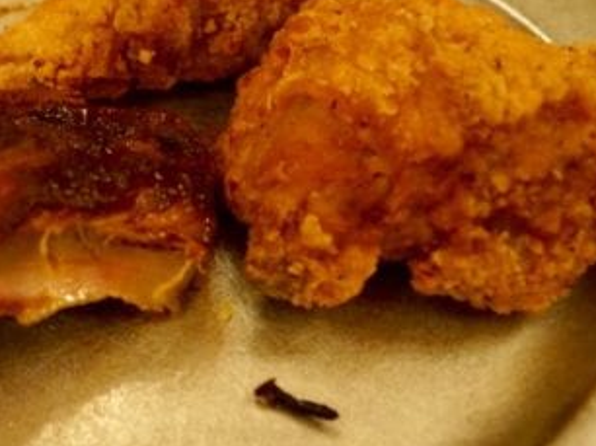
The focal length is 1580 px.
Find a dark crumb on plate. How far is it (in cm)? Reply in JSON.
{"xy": [293, 402], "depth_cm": 30.2}
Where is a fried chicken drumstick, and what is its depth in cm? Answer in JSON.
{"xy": [164, 2], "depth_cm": 34.7}
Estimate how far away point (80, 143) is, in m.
0.314
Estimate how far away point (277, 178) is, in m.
0.310
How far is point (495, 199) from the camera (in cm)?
30.7
